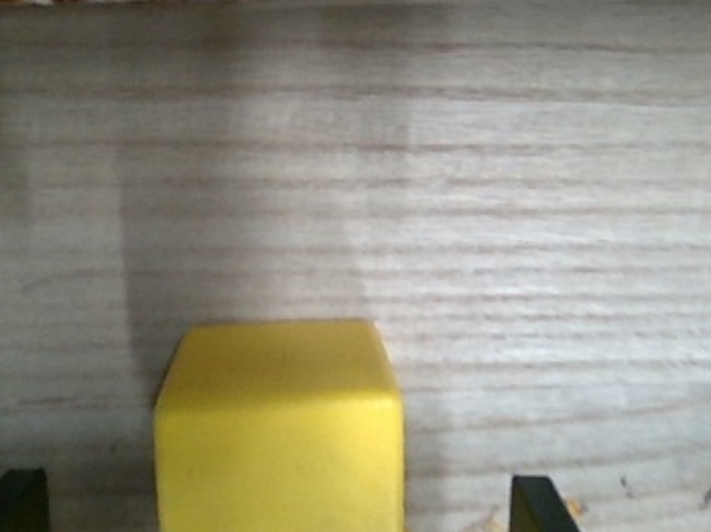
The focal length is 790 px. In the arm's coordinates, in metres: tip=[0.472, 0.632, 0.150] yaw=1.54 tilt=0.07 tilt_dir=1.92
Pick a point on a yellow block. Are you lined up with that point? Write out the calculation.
Yellow block: pixel (277, 419)
Spot straight below the gripper: (286, 494)
Offset right in the image ≈ -0.002 m
Offset up in the image ≈ 0.019 m
Image right, in the arm's axes = (cos(yaw), sin(yaw)) = (cos(1.54), sin(1.54)) = (0.031, 1.000)
Image up, in the arm's axes = (-sin(yaw), cos(yaw)) = (-1.000, 0.031)
Move = offset right × image right + offset up × image up = -0.002 × (0.031, 1.000) + 0.019 × (-1.000, 0.031) = (-0.019, -0.001) m
New position = tip + move = (0.472, 0.632) + (-0.019, -0.001) = (0.453, 0.631) m
Distance to move = √((-0.019)² + (-0.001)²) = 0.019 m
Lined up (within 0.02 m)? 0.019 < 0.02, so yes
